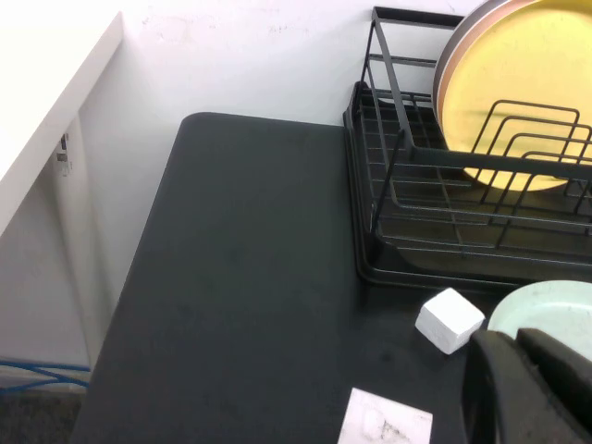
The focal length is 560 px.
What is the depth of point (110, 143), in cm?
76.2
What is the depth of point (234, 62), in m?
0.683
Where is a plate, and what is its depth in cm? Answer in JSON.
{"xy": [556, 307], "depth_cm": 47.6}
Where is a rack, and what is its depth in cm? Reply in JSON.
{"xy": [435, 227], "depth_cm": 53.3}
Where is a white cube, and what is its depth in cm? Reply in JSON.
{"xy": [449, 318], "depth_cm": 43.2}
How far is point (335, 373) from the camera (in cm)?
41.2
